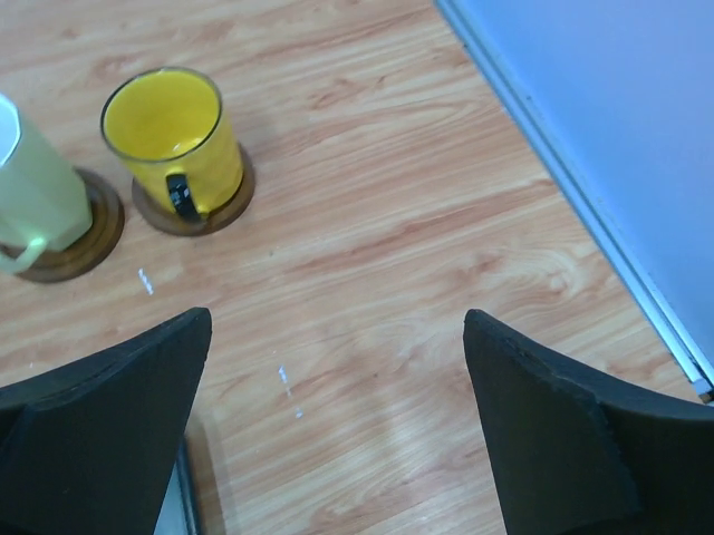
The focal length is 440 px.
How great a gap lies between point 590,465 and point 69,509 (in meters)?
0.09

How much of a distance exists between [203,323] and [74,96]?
423 mm

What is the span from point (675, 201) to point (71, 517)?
17.43 inches

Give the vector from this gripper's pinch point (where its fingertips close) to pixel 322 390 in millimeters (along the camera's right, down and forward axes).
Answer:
(-17, 76, 181)

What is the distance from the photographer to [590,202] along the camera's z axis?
0.44 metres

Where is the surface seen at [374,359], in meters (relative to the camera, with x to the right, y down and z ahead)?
(0.016, 0.074, 0.340)

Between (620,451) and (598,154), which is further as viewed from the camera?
(598,154)

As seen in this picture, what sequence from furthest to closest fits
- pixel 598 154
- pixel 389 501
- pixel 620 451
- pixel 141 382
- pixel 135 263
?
pixel 598 154
pixel 135 263
pixel 389 501
pixel 141 382
pixel 620 451

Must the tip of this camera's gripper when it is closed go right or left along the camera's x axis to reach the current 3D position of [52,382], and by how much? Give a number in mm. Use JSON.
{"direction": "left", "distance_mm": 52}

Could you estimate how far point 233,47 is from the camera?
1.533 ft

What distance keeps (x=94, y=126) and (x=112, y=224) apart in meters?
0.12

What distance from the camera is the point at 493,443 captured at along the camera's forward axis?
0.394 ft

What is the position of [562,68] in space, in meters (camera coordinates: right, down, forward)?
(0.209, -0.197, 0.430)

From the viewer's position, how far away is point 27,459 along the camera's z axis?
6.8 cm

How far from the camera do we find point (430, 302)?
0.36m

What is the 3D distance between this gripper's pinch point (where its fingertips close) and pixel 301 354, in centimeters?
20.1

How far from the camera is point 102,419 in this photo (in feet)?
0.28

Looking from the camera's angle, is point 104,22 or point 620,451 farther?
point 104,22

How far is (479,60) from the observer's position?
506 millimetres

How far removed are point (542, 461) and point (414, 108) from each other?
15.77 inches

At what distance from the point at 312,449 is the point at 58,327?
0.23 meters

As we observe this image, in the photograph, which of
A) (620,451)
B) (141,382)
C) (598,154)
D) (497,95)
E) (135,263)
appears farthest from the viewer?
(497,95)

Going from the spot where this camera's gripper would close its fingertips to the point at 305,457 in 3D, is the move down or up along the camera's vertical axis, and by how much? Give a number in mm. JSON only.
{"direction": "down", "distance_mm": 120}

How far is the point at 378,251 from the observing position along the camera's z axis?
1.233 feet

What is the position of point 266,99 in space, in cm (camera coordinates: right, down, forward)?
(-8.9, -16.8, 44.0)

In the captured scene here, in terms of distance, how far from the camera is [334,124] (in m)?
0.43

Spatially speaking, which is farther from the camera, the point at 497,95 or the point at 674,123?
the point at 497,95
